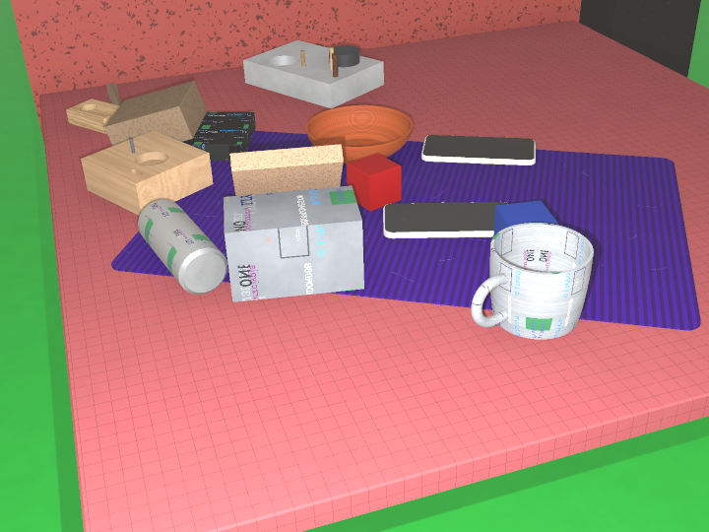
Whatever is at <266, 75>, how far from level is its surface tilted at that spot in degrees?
About 90 deg.

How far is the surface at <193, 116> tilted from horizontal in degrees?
About 75 deg.

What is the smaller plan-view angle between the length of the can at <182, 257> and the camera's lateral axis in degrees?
About 60 deg.

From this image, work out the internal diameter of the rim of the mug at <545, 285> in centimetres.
About 8.8 cm.

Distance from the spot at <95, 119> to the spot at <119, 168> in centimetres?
About 24.7 cm.

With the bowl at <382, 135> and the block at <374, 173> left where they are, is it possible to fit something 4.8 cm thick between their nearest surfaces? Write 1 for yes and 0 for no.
0

